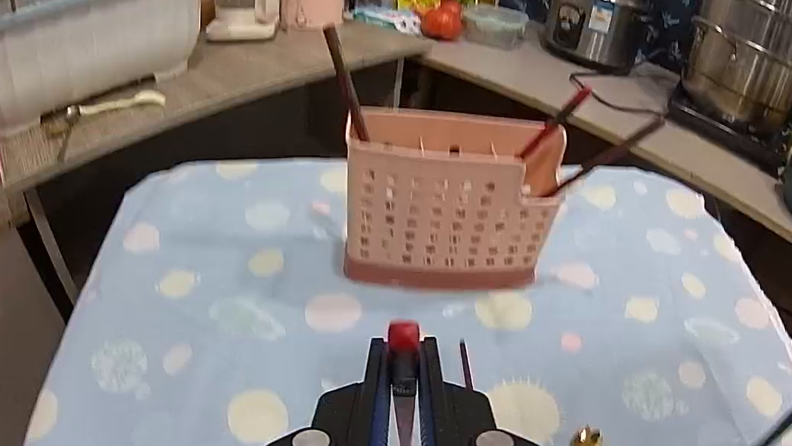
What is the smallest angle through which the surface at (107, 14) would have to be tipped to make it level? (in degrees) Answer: About 81°.
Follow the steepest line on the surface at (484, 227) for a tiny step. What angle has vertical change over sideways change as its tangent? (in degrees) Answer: About 88°.
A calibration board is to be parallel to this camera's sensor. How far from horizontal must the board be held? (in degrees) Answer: About 51°.
